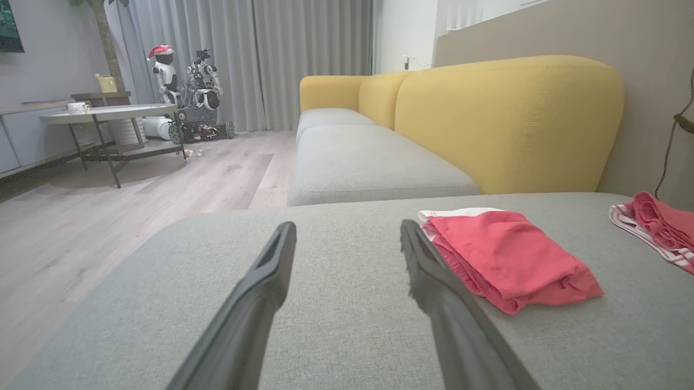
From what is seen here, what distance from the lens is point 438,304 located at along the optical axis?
75 millimetres

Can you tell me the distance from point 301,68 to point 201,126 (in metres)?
1.43

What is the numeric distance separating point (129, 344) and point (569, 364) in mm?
416

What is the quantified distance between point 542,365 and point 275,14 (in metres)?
3.95

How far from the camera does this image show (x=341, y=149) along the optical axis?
1.03m

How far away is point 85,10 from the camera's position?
243.9 centimetres

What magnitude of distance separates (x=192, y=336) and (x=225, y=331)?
256mm

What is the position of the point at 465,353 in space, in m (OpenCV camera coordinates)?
(0.027, 0.036, 0.059)

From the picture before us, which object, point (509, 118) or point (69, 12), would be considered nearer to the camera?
point (509, 118)

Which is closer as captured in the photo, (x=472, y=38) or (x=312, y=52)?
(x=472, y=38)

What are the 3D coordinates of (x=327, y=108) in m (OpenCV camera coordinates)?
(-0.201, -0.868, 2.750)

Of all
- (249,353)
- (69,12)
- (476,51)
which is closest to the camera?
(249,353)

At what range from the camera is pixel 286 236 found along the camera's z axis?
0.312 ft

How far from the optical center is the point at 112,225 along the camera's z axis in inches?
48.58

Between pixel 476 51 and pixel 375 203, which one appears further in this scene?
pixel 476 51

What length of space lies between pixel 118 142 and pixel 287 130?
1.88m

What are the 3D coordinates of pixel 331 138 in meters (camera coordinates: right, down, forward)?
(-0.070, -0.252, 1.228)

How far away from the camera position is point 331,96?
9.386 ft

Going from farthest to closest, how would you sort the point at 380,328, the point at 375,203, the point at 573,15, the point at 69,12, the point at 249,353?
the point at 69,12 → the point at 573,15 → the point at 375,203 → the point at 380,328 → the point at 249,353

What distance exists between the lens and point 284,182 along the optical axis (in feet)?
5.91

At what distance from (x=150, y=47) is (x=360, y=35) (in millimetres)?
2541

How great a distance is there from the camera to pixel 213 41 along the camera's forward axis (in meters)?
3.27

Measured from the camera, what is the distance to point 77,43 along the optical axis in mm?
2383
